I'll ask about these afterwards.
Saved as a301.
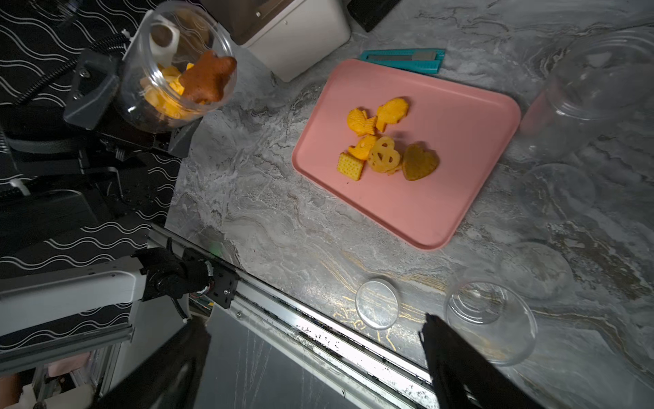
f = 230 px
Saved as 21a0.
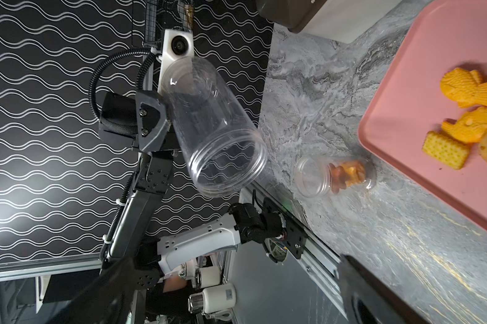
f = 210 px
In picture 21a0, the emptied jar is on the right.
